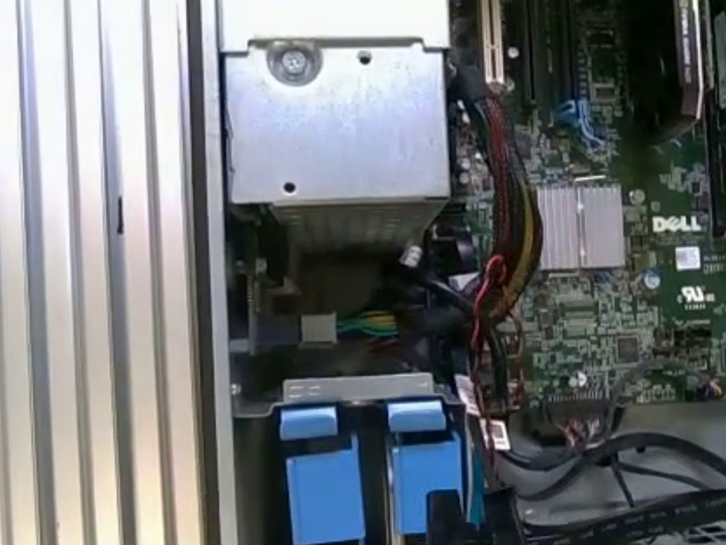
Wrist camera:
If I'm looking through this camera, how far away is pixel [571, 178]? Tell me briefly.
34.6 cm.
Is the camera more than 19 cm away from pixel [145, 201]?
yep
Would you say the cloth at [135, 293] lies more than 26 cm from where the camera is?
I don't see the cloth anywhere in the frame.
